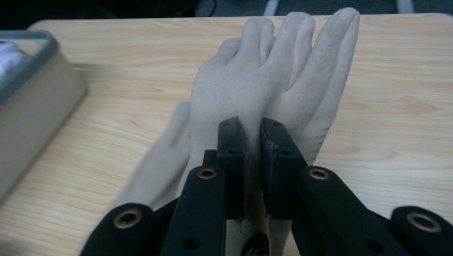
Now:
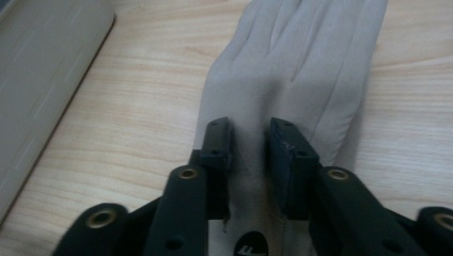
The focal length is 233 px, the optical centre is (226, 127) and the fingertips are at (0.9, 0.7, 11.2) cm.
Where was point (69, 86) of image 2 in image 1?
[45, 139]
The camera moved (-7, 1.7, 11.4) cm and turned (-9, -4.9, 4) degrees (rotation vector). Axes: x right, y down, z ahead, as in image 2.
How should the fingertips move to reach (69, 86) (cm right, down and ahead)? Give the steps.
Same point in image 1: (45, 139)
Lens distortion: small
Corrected for the turn = (45, 139) rotated by (9, 4.9, -4) degrees = (75, 114)
Parallax in y = 114 − 86 = 28 px
Pixels from centre = 114 − 127 = -13 px
Depth = (focal length × move down − pixels from centre × move ahead) / parallax = (233 × 1.7 − (-13) × 11.4) / 28 = (396.1 − (-148.2)) / 28 = 544.3 / 28 = 19.4 cm
Right of the camera = (x − centre x) × depth / focal length = (69 − 226) × 19.4 / 233 = -13.1 cm
Down from the camera = (y − centre y) × depth / focal length = (86 − 127) × 19.4 / 233 = -3.4 cm
Offset = (right, down, depth) − fingertips = (-13.1, -3.4, 19.4) − (0.9, 0.7, 11.2) = (-14.0, -4.1, 8.2) cm
Is that point where the fingertips would close? no
